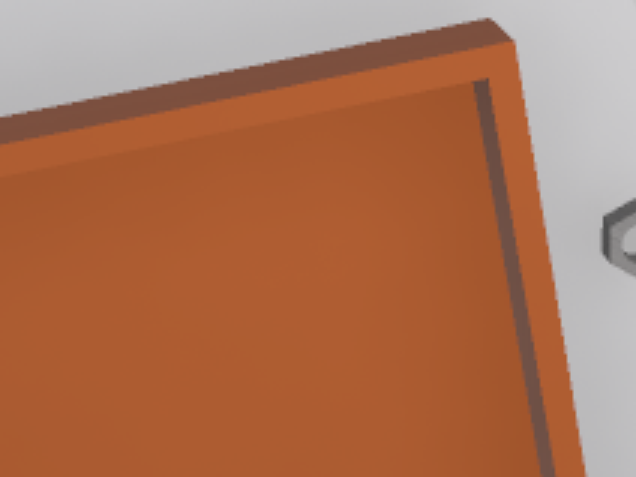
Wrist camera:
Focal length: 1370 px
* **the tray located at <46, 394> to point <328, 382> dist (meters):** 0.070
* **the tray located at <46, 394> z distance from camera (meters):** 0.342
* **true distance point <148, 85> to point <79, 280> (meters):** 0.051
